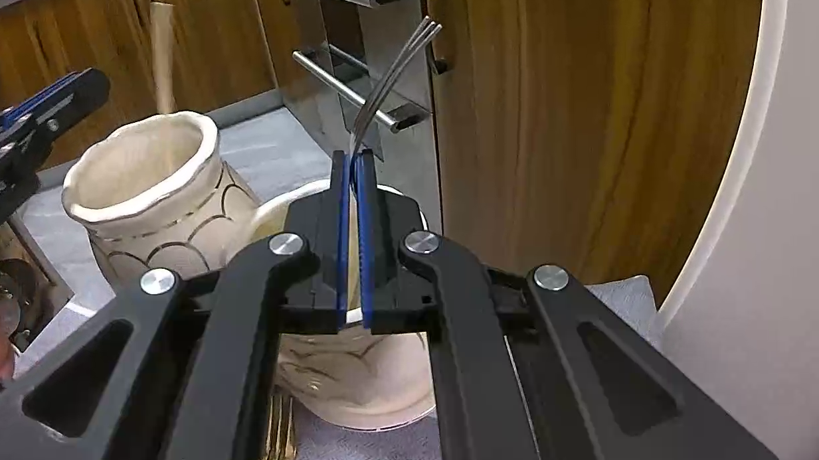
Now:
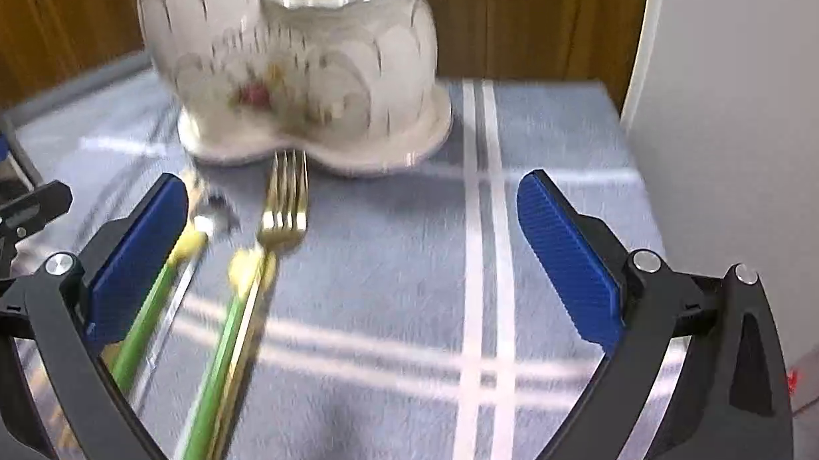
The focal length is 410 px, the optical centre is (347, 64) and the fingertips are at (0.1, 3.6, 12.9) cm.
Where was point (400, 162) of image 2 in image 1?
[397, 426]
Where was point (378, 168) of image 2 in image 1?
[369, 430]
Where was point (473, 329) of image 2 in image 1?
out of view
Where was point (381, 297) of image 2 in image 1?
out of view
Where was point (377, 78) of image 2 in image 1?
[365, 379]
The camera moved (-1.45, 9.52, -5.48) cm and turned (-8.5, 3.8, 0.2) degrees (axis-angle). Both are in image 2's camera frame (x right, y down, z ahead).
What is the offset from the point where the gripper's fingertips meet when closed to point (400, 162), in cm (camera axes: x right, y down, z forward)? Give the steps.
In image 1: (397, 426)
Lens distortion: too large to triangulate
Estimated depth ≈ 21.6 cm
Right of the camera ≈ 2.9 cm
Down from the camera ≈ 5.3 cm
From the fingertips = (right, down, depth) - fingertips = (2.9, 5.3, 21.6) - (0.1, 3.6, 12.9) = (2.8, 1.7, 8.7) cm
Would closing now pinch that exact spot? no
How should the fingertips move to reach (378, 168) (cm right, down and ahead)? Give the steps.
In image 1: (369, 430)
Lens distortion: too large to triangulate
Estimated depth ≈ 21.7 cm
Right of the camera ≈ 1.7 cm
Down from the camera ≈ 5.7 cm
From the fingertips = (right, down, depth) - fingertips = (1.7, 5.7, 21.7) - (0.1, 3.6, 12.9) = (1.6, 2.1, 8.8) cm
Would closing now pinch that exact spot? no
